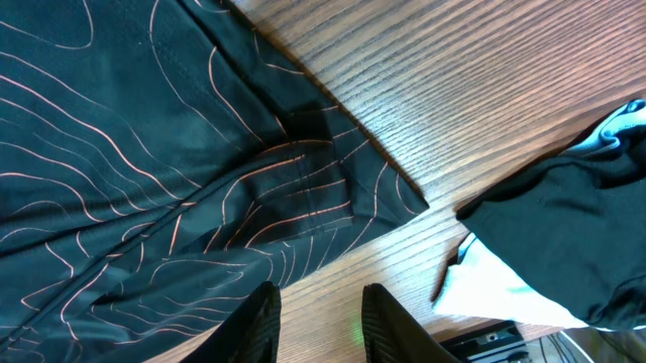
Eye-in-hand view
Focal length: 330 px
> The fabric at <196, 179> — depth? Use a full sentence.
Relative to the camera, the fabric at <196, 179> sits at a depth of 6.5 inches.
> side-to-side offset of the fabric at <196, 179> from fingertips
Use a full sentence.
Centering the tool tip on the fabric at <196, 179> calls for a sideways translation of 2.5 inches to the left.
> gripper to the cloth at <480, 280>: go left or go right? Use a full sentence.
To bring the tool in line with the cloth at <480, 280>, nudge it right.
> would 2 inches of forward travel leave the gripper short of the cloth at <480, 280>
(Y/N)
Y.
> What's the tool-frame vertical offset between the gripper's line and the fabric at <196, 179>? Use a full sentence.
The up/down move of the end effector in its own frame that lines it up with the fabric at <196, 179> is 0.1 inches up.
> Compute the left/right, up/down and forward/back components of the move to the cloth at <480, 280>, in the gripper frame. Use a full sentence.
In the gripper frame, the offset from the fingertips to the cloth at <480, 280> is 4.7 inches to the right, 3.8 inches down and 4.6 inches forward.
